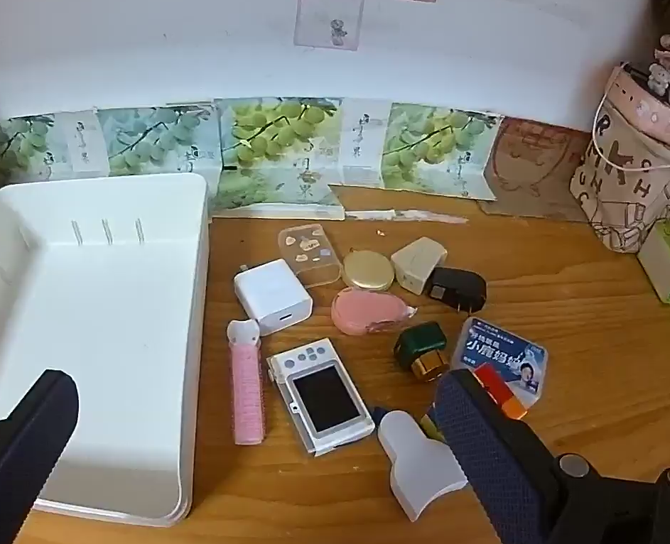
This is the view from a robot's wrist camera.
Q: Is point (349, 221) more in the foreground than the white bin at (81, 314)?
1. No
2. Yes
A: 1. No
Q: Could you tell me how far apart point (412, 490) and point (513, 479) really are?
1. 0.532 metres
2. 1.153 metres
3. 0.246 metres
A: 3. 0.246 metres
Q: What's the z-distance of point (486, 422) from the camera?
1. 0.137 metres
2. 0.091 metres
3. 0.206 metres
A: 2. 0.091 metres
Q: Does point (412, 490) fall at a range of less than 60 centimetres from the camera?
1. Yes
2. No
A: 1. Yes
